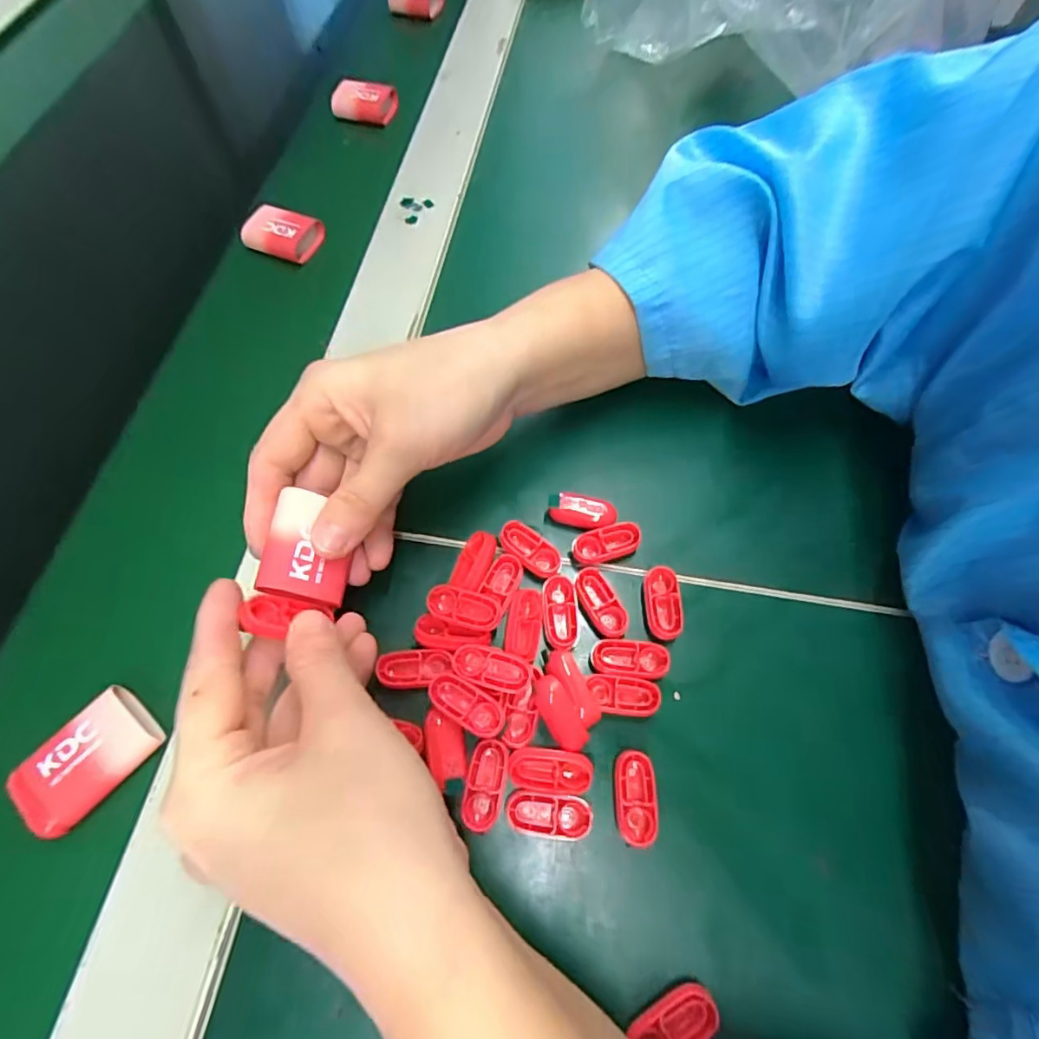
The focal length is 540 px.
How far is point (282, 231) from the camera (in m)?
0.350
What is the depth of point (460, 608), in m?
0.237
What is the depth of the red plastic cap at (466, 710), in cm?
22.6
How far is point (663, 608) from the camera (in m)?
0.251
